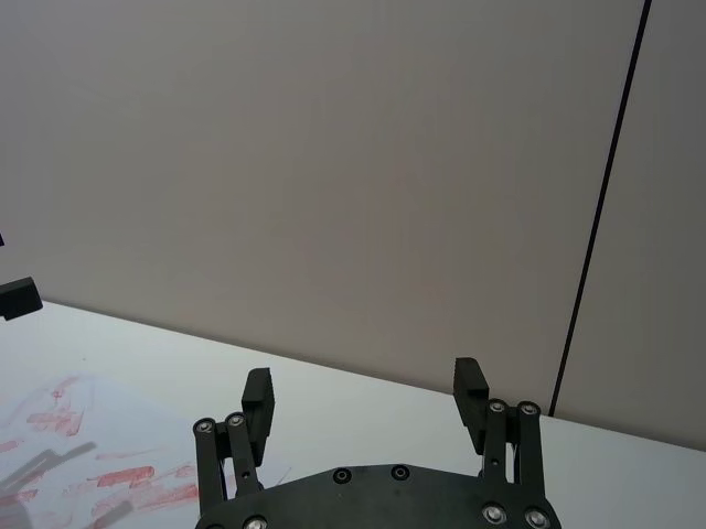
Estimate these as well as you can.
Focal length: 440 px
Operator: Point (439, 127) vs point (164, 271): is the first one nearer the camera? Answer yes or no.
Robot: yes
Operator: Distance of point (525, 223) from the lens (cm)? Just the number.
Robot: 41.3
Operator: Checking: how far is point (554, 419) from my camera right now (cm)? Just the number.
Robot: 43.6
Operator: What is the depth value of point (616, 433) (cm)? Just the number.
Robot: 42.6
